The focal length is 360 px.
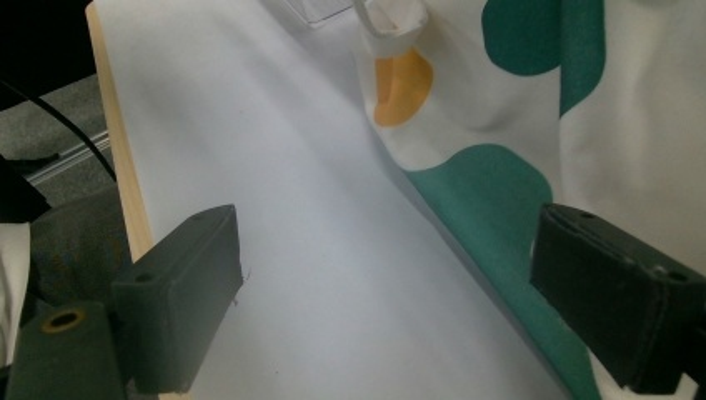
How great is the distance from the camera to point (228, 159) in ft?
0.896

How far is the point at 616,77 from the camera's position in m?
0.117

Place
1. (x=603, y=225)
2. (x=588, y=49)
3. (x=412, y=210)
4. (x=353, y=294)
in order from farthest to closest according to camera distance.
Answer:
1. (x=412, y=210)
2. (x=353, y=294)
3. (x=588, y=49)
4. (x=603, y=225)

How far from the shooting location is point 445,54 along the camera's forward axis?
215 millimetres

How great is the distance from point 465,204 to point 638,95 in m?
0.098

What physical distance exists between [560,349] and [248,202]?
199 mm

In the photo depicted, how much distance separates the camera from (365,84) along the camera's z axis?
10.82 inches

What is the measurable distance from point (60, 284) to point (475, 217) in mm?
378

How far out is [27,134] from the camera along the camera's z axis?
1.385 m

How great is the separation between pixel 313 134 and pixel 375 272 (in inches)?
4.68

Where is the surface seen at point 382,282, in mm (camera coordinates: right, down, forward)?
(17, 48, 208)

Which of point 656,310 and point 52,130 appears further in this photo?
point 52,130

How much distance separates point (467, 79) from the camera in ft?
0.677

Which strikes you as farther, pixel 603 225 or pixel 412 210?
pixel 412 210

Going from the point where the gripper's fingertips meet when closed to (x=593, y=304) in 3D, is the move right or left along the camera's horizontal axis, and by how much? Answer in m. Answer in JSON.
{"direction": "right", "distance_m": 0.042}

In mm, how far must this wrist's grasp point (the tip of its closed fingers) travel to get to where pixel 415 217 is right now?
117

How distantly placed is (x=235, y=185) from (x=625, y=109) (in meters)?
0.224

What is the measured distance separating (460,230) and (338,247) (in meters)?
0.073

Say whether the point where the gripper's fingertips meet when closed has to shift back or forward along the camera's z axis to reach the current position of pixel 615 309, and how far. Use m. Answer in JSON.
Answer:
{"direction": "back", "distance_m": 0.042}

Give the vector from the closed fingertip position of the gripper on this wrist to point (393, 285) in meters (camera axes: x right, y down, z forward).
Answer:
(0.015, 0.042, 0.093)

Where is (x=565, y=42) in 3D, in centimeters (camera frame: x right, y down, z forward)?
(7.4, -5.5, 12.5)

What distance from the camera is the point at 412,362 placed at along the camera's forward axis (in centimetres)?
18.4

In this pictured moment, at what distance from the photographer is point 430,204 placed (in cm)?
21.5

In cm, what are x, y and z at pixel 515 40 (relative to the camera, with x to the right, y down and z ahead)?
(8.0, -7.8, 17.7)

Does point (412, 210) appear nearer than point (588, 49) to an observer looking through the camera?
No

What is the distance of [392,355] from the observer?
0.613 ft

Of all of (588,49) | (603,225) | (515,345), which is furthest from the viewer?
(515,345)
